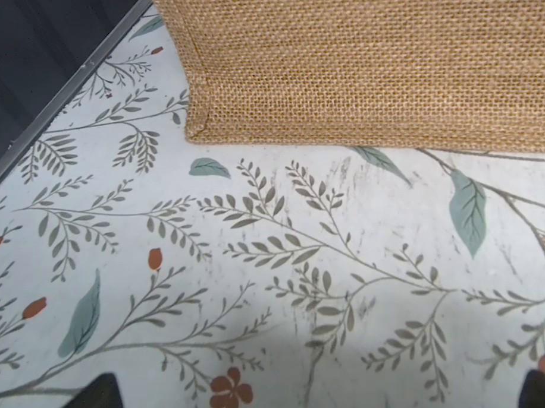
The point at (47, 149) sits 9.4 inches from the camera.
The point at (31, 25) has a depth from the camera of 13.1 inches.
Seen from the camera, the point at (371, 113) lies at a depth of 7.2 inches.
Between the point at (63, 138) and the point at (0, 309), the one that lies farther from the camera is the point at (63, 138).
In this image, the depth of the point at (396, 79) is roughly 6.6 inches.
The point at (222, 387) sits 5.9 inches from the camera.
The point at (222, 387) lies at a distance from the point at (396, 79) of about 5.3 inches.
